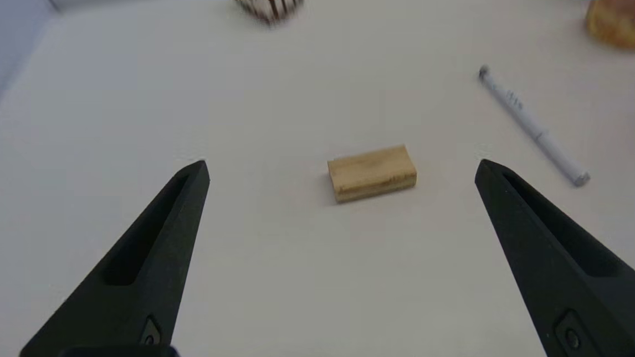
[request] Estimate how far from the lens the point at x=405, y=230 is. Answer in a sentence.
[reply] The z-distance from the camera to the point at x=405, y=230 is 24.5 centimetres.
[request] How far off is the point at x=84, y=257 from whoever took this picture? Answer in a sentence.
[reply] In camera coordinates, the point at x=84, y=257 has a depth of 26.0 centimetres.
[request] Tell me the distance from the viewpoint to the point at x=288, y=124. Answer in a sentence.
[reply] Along the camera's viewing axis, the point at x=288, y=124 is 32.5 centimetres out.
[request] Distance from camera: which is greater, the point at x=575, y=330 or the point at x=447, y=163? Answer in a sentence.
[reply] Given the point at x=575, y=330 and the point at x=447, y=163, the farther one from the lens is the point at x=447, y=163.
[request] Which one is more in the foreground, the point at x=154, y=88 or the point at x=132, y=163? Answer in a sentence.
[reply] Looking at the point at x=154, y=88 and the point at x=132, y=163, the camera sits closer to the point at x=132, y=163.
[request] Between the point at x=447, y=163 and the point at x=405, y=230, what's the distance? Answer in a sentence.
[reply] The straight-line distance between the point at x=447, y=163 and the point at x=405, y=230 is 7.1 centimetres.
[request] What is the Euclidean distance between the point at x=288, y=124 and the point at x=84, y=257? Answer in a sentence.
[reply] The vector from the point at x=288, y=124 to the point at x=84, y=257 has a length of 19.1 centimetres.
